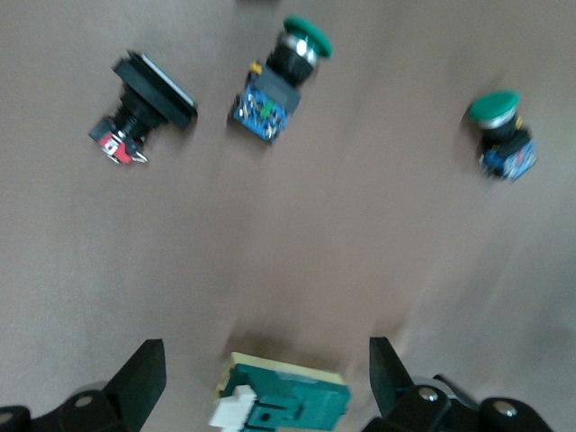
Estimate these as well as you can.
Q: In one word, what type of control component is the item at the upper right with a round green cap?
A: Button
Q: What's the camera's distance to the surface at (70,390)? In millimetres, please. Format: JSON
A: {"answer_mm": 267}
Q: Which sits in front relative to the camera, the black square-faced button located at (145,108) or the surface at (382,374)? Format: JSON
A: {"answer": "surface at (382,374)"}
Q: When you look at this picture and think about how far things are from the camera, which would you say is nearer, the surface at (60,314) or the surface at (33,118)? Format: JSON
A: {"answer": "surface at (33,118)"}
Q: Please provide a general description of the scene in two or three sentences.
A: Several electrical control components lie on a plain greyish-brown surface, viewed from above. Two have round green caps and blue bodies, one has a black square face with a red part at its base, and a teal and cream component with a white part rests near the bottom. Two black gripper fingers extend into the view from the lower corners.
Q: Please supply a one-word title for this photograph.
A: Components
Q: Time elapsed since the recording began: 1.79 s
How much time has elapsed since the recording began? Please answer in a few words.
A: 1.79 seconds
